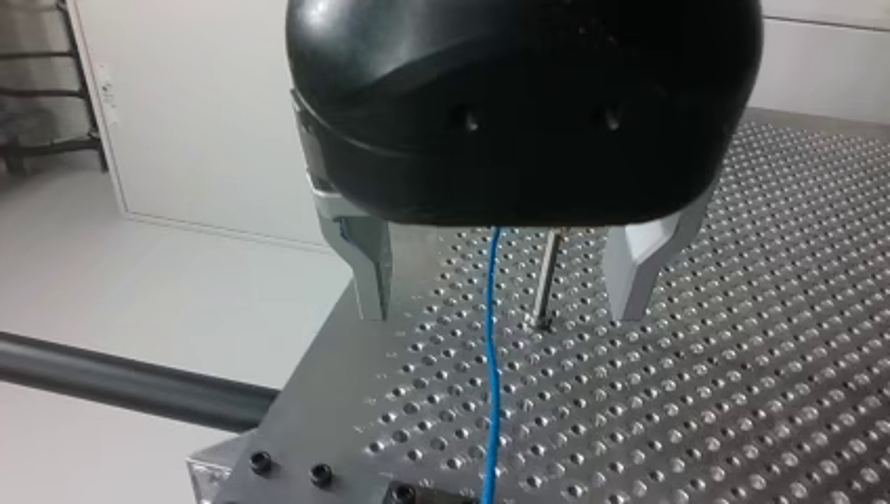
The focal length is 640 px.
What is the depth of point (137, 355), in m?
1.351
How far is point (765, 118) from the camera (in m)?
0.783
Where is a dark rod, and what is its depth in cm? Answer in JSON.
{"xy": [208, 402], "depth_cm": 38.3}
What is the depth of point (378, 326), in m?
0.405
